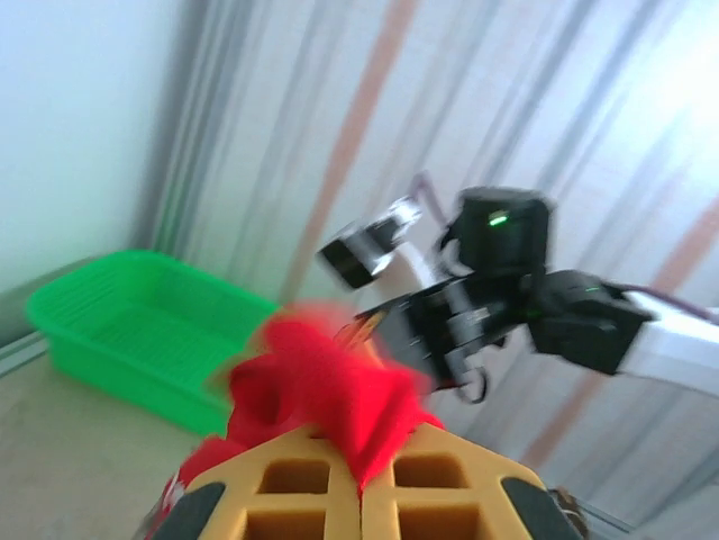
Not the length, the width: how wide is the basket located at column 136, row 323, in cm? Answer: Probably around 27.8 cm.
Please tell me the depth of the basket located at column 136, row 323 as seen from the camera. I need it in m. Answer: Maybe 0.728 m.
